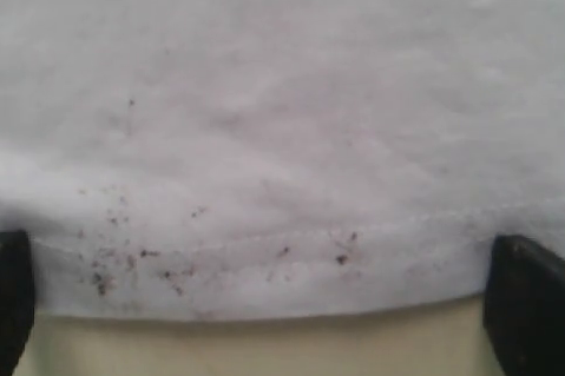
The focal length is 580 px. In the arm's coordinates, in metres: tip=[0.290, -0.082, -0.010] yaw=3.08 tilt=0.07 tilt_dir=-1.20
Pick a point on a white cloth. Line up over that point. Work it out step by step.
White cloth: pixel (255, 91)
Going straight down, the gripper lands at: (267, 276)
Error right in the picture ≈ -0.002 m
Error up in the picture ≈ 0.038 m
Picture right, in the arm's axes = (cos(yaw), sin(yaw)) = (cos(3.08), sin(3.08)) = (-0.998, 0.062)
Picture up, in the arm's axes = (-sin(yaw), cos(yaw)) = (-0.062, -0.998)
Move = error right * picture right + error up * picture up = -0.002 * (-0.998, 0.062) + 0.038 * (-0.062, -0.998) = (0.000, -0.038) m
Goal = tip + move = (0.290, -0.082) + (0.000, -0.038) = (0.290, -0.120) m
Distance to move = sqrt(0.000^2 + (-0.038)^2) = 0.038 m
Already lined up (within 0.02 m)? 0.038 >= 0.02, so no
